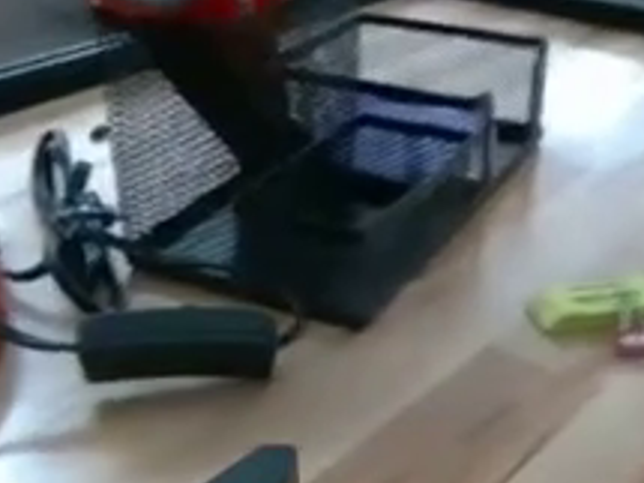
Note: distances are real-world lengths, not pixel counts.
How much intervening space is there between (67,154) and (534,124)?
222 mm

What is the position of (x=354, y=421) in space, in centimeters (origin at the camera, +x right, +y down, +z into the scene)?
(1.0, 5.5, 29.6)

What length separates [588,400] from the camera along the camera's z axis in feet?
0.991

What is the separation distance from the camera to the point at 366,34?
532 mm

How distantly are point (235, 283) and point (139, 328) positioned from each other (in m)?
0.064

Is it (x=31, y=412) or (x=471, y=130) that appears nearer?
(x=31, y=412)

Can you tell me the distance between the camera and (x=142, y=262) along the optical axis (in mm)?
379

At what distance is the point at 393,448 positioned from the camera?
11.23 inches

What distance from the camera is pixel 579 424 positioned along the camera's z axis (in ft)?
0.956

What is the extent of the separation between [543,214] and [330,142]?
0.099m

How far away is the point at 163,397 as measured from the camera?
1.018 feet

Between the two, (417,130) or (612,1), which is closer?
(417,130)

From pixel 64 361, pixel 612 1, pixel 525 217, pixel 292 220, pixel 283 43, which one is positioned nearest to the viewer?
pixel 64 361

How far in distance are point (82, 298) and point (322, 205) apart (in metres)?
0.107

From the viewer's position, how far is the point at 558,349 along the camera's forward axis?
32.9cm

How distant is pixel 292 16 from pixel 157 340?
0.132 m

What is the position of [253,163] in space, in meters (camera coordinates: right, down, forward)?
(-0.027, -0.031, 0.401)

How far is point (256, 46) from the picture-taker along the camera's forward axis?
0.349 meters

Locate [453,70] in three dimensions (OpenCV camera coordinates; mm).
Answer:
(68, -87, 504)

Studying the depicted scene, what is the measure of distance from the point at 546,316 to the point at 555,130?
7.77 inches

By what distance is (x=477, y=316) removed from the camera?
0.349 metres

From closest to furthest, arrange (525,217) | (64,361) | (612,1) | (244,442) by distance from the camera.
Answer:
(244,442), (64,361), (525,217), (612,1)
